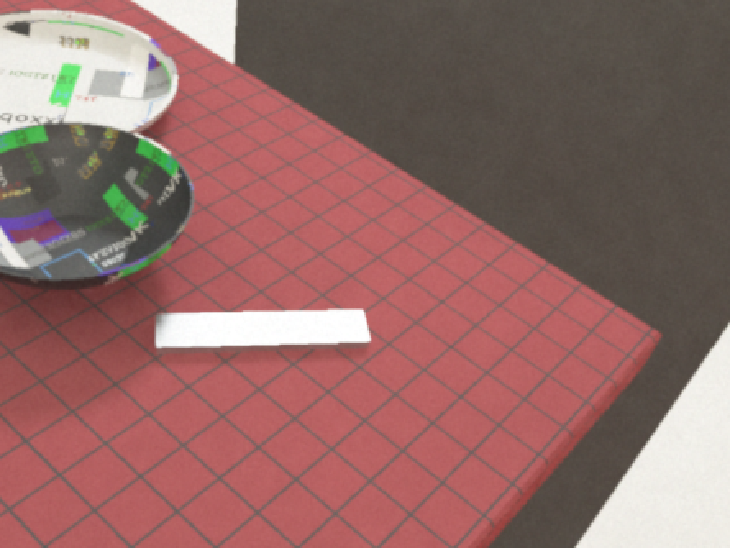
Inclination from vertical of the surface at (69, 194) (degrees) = 52
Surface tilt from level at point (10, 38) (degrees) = 25
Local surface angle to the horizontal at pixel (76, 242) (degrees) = 0
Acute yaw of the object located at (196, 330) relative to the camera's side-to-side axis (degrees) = 10
